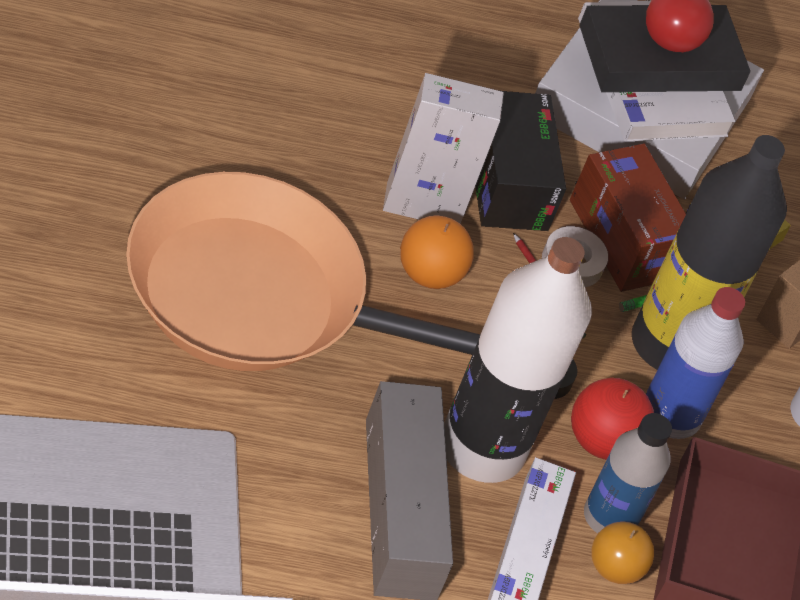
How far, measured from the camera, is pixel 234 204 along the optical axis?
9.700 feet

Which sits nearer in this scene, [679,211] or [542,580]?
[542,580]

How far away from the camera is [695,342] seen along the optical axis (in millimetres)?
2820

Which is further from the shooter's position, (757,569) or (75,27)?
(75,27)

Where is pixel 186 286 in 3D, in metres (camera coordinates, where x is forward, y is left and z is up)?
(2.895, 0.212, 0.013)

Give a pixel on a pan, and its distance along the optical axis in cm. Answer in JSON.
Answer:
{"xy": [257, 274], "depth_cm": 292.5}

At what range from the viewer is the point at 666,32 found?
3.061 m

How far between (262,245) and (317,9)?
34.8 centimetres

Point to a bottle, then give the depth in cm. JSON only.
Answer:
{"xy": [630, 474], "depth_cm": 274.9}

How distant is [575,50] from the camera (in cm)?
315.4

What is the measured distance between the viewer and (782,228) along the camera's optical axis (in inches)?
121.81

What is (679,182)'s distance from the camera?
122.48 inches

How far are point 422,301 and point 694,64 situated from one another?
0.409 meters

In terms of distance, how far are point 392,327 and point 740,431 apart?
1.232 ft

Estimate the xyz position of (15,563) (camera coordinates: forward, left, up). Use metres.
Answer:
(2.644, 0.348, -0.239)

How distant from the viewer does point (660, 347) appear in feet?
9.672

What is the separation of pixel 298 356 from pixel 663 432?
374mm

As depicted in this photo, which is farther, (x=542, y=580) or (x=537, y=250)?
(x=537, y=250)

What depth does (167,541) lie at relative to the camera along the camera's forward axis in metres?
2.696
